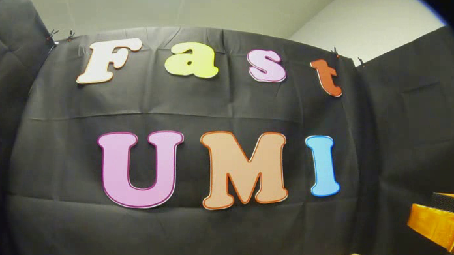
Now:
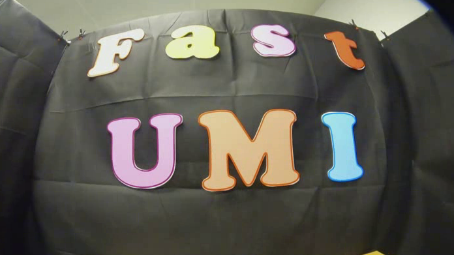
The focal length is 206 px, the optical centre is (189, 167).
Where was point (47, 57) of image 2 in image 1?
[34, 56]
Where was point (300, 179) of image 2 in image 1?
[288, 195]
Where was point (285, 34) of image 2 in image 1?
[277, 61]
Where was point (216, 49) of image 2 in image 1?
[215, 69]
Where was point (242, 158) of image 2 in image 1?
[239, 178]
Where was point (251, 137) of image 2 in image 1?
[248, 158]
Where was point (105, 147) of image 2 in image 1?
[95, 163]
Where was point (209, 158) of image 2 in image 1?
[210, 177]
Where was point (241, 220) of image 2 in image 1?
[238, 235]
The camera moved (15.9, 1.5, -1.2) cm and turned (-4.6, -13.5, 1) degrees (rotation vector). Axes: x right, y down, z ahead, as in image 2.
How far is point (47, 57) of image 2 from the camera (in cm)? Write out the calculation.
In image 1: (34, 56)
Lens distortion: too large to triangulate
Estimated depth ≈ 73.7 cm
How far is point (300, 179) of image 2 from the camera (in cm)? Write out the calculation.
In image 1: (288, 195)
Lens distortion: too large to triangulate
Estimated depth ≈ 61.6 cm
